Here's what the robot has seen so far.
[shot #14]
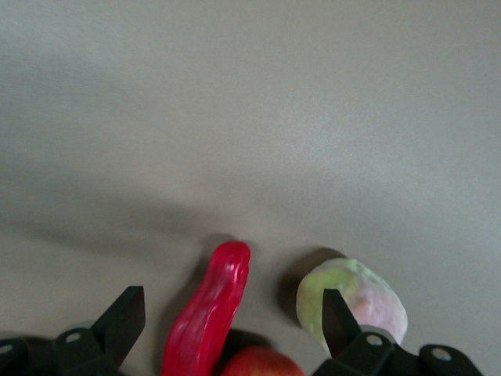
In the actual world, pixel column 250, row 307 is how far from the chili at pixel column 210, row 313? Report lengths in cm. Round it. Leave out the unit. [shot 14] 5
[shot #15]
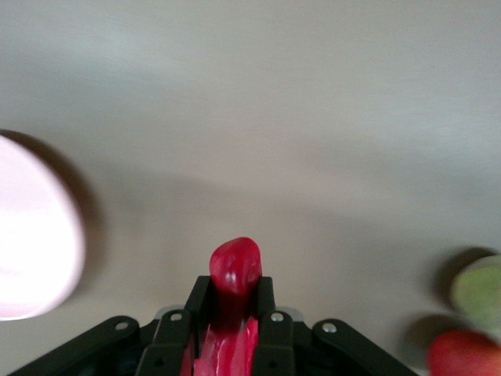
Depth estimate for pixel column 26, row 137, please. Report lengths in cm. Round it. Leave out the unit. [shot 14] 19
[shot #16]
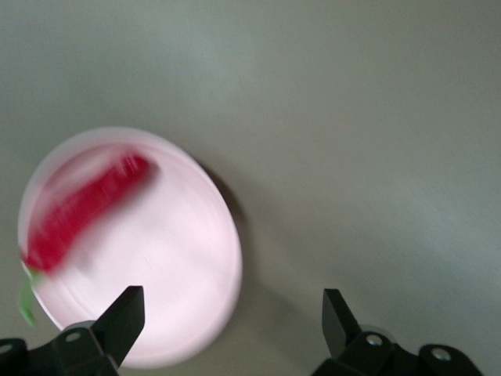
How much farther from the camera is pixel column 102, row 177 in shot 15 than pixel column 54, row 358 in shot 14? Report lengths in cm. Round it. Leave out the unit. 19
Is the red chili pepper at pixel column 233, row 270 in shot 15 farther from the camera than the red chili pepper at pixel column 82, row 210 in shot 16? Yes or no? No
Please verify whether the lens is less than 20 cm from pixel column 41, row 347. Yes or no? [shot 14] Yes
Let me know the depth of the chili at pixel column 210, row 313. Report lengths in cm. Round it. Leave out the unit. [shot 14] 20
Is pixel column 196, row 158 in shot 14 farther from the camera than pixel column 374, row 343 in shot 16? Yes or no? Yes
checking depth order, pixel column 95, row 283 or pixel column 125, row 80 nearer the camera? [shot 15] pixel column 125, row 80
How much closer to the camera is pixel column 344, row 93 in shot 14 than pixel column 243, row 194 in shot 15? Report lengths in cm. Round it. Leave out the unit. 6
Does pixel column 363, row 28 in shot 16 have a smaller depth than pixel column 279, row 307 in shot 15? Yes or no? Yes
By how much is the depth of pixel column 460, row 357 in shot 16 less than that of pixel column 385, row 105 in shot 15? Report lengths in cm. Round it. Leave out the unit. 16
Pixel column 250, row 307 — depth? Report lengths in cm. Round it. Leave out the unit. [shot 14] 24
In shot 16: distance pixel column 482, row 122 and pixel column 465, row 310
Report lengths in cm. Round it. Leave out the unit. 15
